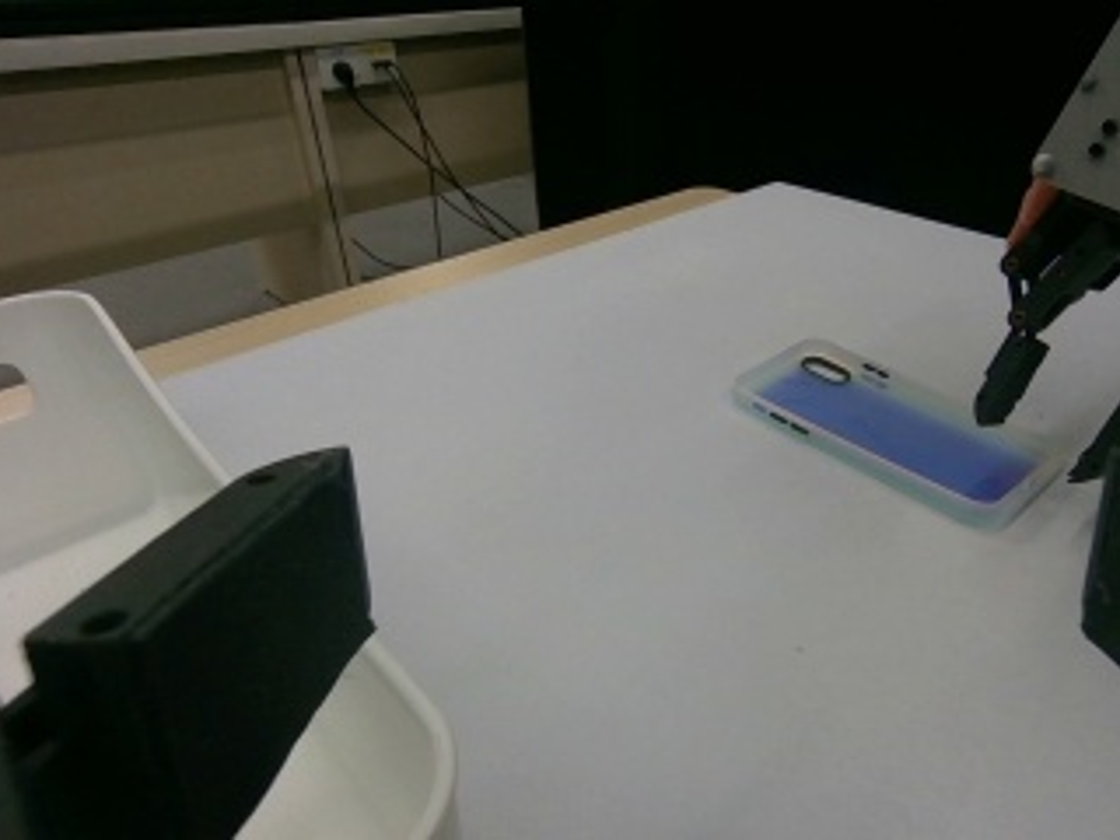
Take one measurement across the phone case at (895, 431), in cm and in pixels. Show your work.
Physical span ~ 15.3 cm
Edges: (757, 368), (1034, 495)
Span in the image = sqrt((1034 - 757)**2 + (495 - 368)**2) = 305 px
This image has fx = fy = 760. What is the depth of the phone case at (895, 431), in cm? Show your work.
Distance = focal length * physical span / span in the image = 760 * 15.3 / 305 = 38.1 cm
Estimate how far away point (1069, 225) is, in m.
0.282
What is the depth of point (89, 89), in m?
1.241
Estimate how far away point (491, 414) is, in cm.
37.8
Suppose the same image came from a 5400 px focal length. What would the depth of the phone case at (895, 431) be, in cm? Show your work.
Distance = focal length * physical span / span in the image = 5400 * 15.3 / 305 = 270.9 cm
